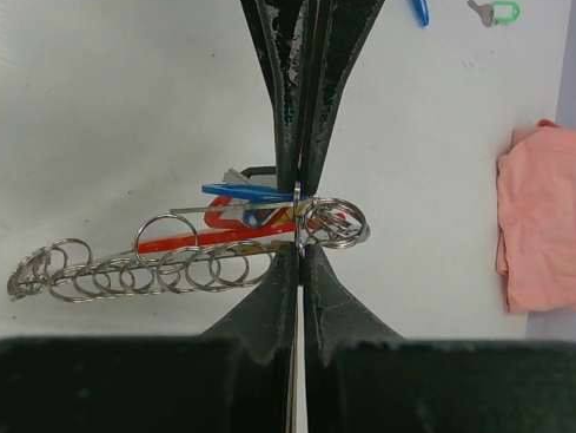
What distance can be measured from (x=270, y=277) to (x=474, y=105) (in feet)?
1.56

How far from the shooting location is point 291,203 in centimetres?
14.7

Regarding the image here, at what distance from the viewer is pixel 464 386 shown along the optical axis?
0.03 meters

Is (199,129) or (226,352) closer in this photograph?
(226,352)

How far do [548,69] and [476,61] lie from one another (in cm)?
19.7

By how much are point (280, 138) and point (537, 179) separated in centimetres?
50.6

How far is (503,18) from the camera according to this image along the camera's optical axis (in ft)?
1.74

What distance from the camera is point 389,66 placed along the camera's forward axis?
41.6 centimetres

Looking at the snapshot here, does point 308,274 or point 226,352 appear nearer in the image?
point 226,352

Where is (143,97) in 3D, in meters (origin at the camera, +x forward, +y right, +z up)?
(0.278, -0.087, 0.072)

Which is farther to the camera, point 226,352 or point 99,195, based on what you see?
point 99,195

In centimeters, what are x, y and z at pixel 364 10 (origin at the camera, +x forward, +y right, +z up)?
(10.7, 1.8, 4.9)

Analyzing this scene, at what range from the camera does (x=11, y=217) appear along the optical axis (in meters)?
0.24

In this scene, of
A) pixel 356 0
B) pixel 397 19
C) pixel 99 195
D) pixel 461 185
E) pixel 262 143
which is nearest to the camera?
pixel 356 0

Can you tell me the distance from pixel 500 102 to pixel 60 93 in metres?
0.49

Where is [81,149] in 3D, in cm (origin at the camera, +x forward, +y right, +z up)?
(25.9, -11.4, 3.8)

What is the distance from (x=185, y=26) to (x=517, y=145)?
0.42m

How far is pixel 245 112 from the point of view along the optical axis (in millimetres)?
323

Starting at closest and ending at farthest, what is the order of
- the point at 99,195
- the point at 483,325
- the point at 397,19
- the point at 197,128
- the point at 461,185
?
1. the point at 99,195
2. the point at 197,128
3. the point at 397,19
4. the point at 461,185
5. the point at 483,325

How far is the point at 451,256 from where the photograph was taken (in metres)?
0.49

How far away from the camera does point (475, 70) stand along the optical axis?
0.51 m

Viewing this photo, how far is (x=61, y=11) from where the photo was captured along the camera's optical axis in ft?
0.81

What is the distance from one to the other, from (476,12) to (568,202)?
253 mm
